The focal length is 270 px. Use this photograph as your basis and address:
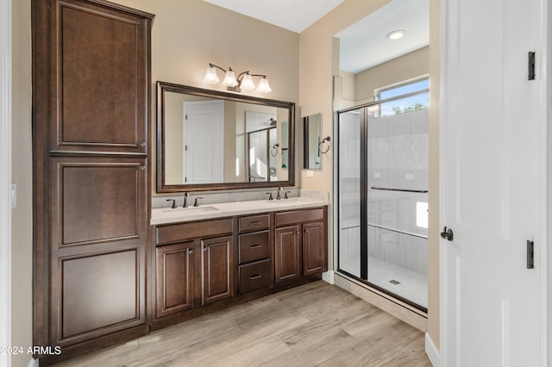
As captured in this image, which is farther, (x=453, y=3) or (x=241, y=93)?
(x=241, y=93)

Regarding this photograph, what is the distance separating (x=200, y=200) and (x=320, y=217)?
1.35m

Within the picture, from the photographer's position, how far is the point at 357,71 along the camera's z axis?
14.7ft

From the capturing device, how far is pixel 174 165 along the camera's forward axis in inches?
105

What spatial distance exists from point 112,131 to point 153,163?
0.69m

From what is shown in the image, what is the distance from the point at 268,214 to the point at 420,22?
2.71 m

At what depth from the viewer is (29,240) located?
1603 millimetres

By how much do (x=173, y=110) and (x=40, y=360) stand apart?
2.17 metres

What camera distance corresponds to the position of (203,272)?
7.59 feet

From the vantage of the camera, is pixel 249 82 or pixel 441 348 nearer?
pixel 441 348

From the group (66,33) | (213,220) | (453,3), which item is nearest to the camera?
(453,3)

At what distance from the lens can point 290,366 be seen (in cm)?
176

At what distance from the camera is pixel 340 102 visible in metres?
3.10

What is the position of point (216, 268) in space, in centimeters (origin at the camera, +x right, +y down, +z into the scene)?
(-53, 76, 238)

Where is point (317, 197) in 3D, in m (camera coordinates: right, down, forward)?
(0.52, 0.18, 3.28)

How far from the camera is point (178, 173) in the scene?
2.69m

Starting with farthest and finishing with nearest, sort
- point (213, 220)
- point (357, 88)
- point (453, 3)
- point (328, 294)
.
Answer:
point (357, 88) → point (328, 294) → point (213, 220) → point (453, 3)

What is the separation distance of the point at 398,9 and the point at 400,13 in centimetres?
30

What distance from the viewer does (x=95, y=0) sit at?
1.78 metres

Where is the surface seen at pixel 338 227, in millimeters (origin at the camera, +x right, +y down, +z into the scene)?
(736, 512, 3135)

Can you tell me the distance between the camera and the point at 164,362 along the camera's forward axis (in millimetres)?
1802

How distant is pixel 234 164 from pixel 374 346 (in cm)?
216

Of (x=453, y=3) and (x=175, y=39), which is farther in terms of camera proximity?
(x=175, y=39)
